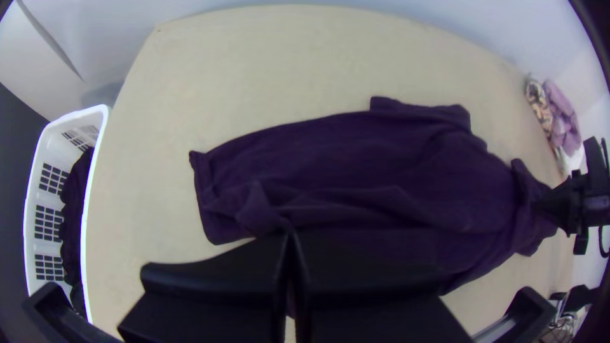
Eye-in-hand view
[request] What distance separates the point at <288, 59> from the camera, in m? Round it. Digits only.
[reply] 0.30
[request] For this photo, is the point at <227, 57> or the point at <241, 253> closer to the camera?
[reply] point at <241, 253>
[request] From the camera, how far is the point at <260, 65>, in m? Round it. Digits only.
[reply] 0.29
